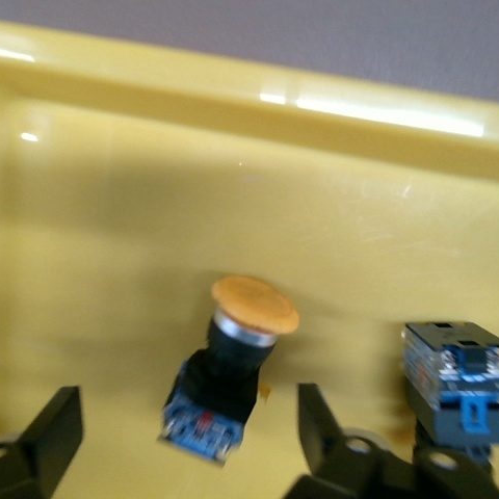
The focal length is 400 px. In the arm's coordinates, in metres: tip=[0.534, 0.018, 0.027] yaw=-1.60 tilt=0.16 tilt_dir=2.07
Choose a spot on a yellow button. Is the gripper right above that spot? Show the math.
Yellow button: pixel (230, 379)
Spot straight below the gripper: (192, 391)
Error right in the picture ~ 0.015 m
Error up in the picture ~ 0.004 m
Picture right, in the arm's axes = (cos(yaw), sin(yaw)) = (cos(-1.60), sin(-1.60)) = (-0.029, -1.000)
Picture up, in the arm's axes = (-sin(yaw), cos(yaw)) = (1.000, -0.029)
Move = error right * picture right + error up * picture up = 0.015 * (-0.029, -1.000) + 0.004 * (1.000, -0.029) = (0.004, -0.015) m
Target = tip + move = (0.534, 0.018) + (0.004, -0.015) = (0.538, 0.003) m
Length of the move = sqrt(0.004**2 + (-0.015)**2) = 0.016 m
Lined up (within 0.02 m)? 0.016 < 0.02, so yes
